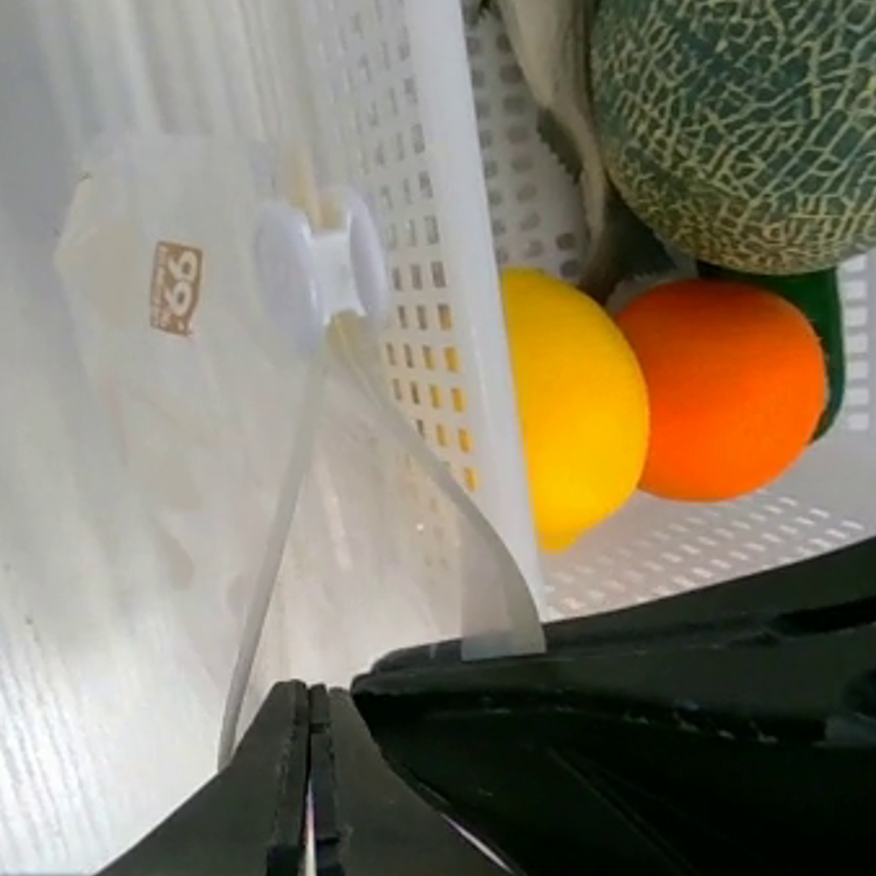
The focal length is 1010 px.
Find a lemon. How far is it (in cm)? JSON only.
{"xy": [581, 400], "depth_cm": 29.3}
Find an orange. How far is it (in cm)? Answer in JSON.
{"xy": [726, 353], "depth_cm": 32.1}
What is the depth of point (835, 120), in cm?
25.2
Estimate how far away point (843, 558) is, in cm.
11.9
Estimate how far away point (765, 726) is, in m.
0.10
